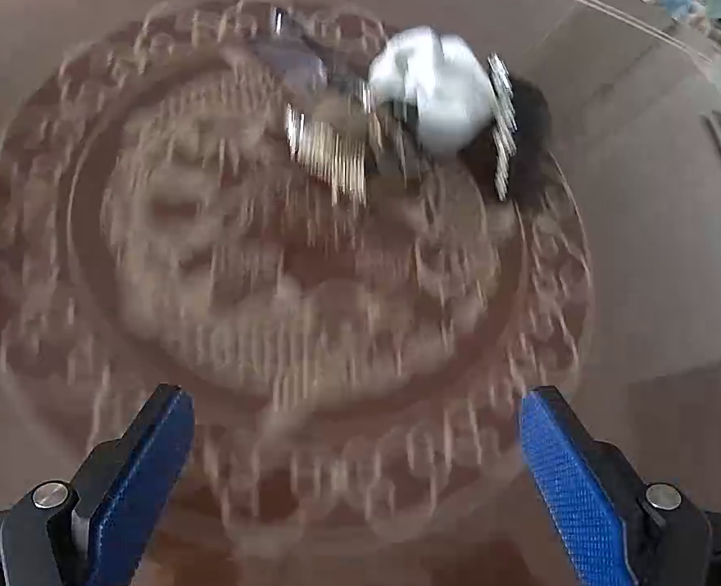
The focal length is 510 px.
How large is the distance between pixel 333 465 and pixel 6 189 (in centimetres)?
21.5

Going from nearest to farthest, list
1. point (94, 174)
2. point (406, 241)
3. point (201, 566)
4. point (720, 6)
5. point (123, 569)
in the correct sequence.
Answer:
point (123, 569), point (201, 566), point (94, 174), point (406, 241), point (720, 6)

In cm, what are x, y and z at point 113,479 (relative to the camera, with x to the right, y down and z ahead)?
(-4.4, 3.4, 7.8)

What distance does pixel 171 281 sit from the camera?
0.227 metres

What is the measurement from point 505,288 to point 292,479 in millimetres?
159

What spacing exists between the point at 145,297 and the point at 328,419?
0.103m

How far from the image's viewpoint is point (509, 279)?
289 mm

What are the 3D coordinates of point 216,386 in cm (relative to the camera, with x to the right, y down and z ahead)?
(-6.5, 4.3, 21.9)

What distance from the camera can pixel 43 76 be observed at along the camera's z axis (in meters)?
0.231

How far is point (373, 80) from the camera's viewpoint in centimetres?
26.9

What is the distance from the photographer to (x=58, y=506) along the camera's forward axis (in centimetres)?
6.8

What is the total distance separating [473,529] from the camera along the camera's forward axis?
0.237m

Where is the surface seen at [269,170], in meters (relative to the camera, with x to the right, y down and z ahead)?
(-0.048, -0.065, 0.260)

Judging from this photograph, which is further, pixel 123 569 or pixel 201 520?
pixel 201 520

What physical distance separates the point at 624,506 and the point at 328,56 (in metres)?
0.302

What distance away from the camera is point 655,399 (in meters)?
0.302

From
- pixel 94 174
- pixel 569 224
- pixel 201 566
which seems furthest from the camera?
pixel 569 224

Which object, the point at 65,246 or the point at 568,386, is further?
the point at 568,386

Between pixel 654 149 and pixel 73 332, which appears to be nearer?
pixel 73 332

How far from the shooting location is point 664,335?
1.061ft

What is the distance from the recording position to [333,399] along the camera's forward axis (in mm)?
235

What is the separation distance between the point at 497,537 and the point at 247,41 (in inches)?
12.76

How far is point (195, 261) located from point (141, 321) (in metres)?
0.039
